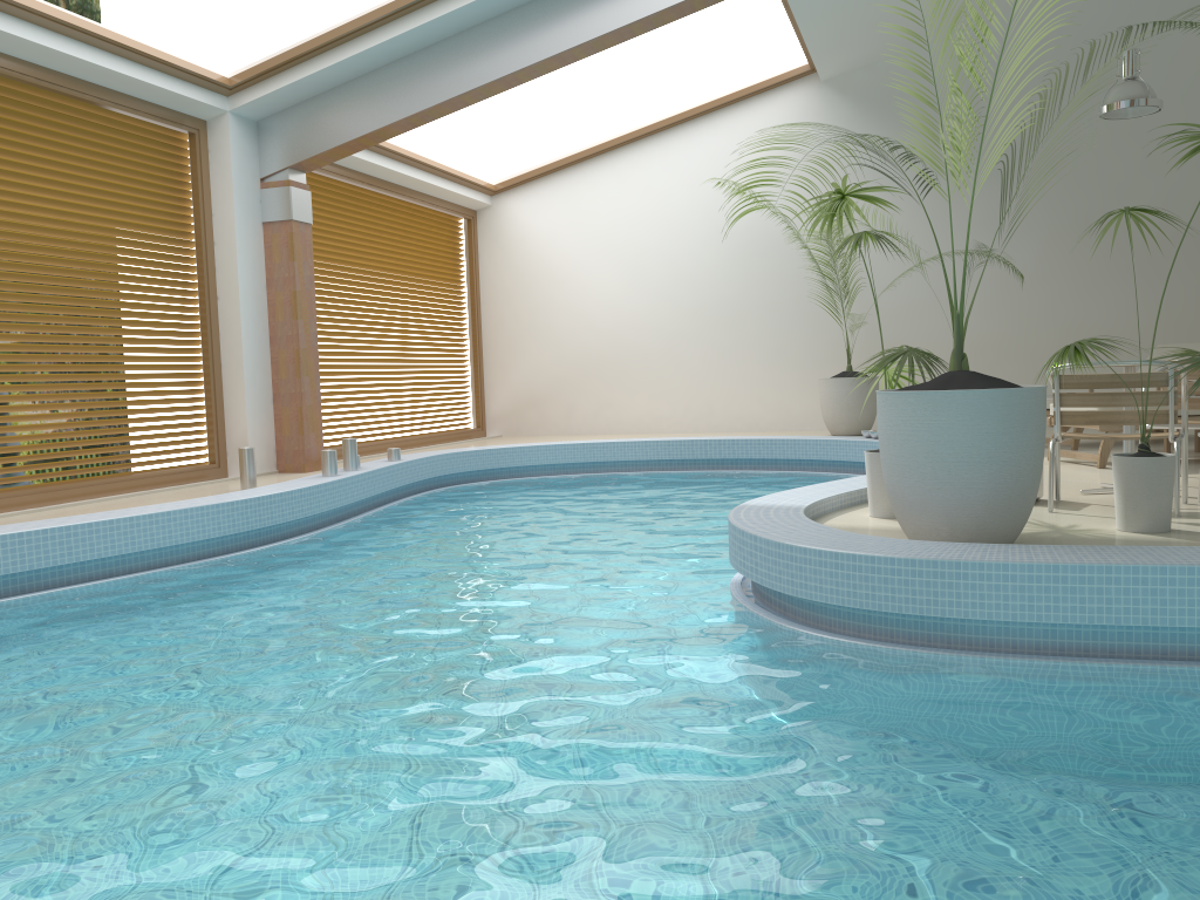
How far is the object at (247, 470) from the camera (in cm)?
766.8
